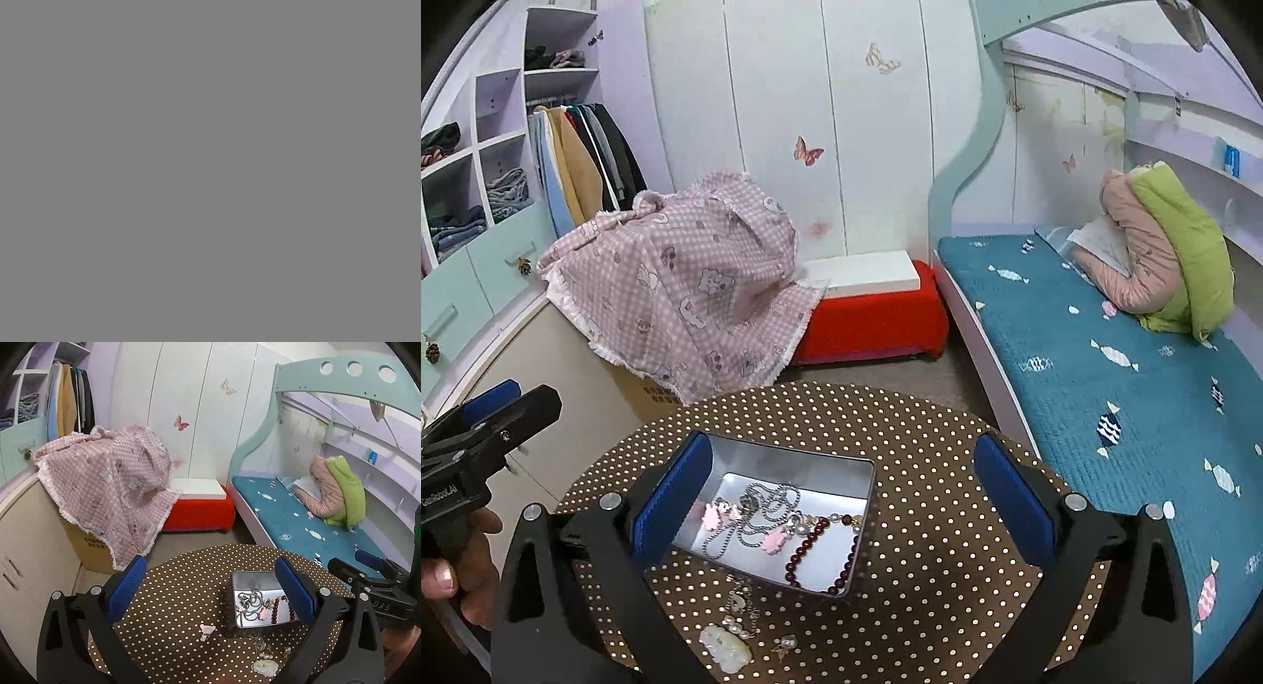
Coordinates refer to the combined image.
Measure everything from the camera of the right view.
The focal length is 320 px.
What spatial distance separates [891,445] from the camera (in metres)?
0.280

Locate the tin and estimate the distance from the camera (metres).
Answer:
(790, 462), 0.223 metres

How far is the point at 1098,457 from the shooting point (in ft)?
1.531

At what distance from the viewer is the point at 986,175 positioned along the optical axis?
1.180 metres

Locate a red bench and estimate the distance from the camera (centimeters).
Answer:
[874, 321], 122.7 centimeters

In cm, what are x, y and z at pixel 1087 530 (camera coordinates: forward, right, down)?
(5.0, 5.8, 4.4)

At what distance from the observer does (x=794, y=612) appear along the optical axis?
16.9 centimetres

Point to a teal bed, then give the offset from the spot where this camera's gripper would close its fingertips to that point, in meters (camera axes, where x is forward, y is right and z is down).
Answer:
(1106,378), offset (0.489, 0.668, 0.052)

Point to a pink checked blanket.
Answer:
(685, 293)

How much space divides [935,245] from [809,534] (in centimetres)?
136.4

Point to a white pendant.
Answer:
[726,643]

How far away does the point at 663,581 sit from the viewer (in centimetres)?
18.3

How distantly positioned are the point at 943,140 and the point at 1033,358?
95.7 centimetres

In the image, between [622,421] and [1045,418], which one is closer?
[1045,418]

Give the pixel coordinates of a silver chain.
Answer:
[757,504]

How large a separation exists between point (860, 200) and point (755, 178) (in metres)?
0.462

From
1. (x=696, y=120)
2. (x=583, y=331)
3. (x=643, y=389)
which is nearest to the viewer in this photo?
(x=583, y=331)

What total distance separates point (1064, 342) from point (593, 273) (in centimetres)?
128.8

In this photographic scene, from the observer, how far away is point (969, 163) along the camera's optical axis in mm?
1144

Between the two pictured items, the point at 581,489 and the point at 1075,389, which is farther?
the point at 1075,389

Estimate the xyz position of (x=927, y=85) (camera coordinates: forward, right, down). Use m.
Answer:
(0.963, 0.346, -1.031)

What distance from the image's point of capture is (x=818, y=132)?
1.107m

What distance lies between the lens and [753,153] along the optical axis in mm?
1153
